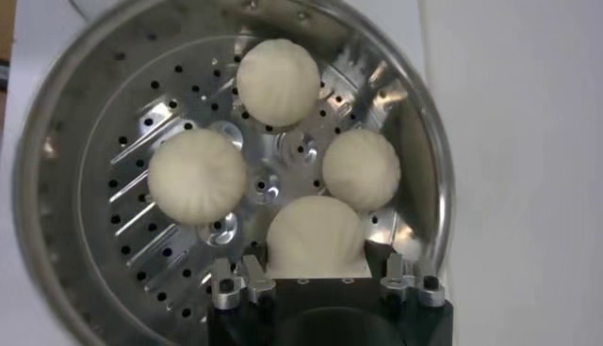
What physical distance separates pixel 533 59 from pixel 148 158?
1.823 ft

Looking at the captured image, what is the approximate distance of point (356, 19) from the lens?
25.4 centimetres

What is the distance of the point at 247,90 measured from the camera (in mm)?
264

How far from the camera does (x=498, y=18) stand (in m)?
0.466

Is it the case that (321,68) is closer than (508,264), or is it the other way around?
(321,68)

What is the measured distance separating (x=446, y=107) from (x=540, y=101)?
0.132m

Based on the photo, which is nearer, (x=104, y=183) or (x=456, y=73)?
(x=104, y=183)

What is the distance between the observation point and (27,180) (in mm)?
171

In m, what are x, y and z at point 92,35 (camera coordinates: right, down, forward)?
(-0.131, -0.089, 0.190)

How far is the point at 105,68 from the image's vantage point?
0.220 meters

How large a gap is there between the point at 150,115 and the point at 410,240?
24.5cm

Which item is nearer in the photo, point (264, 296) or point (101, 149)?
point (264, 296)

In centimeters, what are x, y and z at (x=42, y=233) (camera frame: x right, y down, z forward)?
(-14.6, 3.1, 17.2)

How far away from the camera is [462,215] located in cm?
45.7

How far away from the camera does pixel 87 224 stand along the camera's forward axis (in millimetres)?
228

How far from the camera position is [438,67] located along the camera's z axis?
0.532 metres

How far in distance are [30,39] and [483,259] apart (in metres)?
0.650

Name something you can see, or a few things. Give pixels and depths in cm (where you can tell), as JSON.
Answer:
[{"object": "held baozi", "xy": [316, 235]}, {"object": "tray", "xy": [122, 103], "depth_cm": 25.2}]
